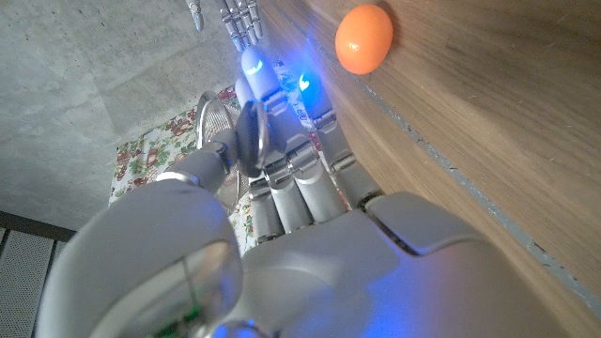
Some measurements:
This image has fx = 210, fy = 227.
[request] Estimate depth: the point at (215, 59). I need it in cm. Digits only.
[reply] 95.5
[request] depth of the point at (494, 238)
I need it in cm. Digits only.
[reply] 27.7
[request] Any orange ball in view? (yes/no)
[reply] yes
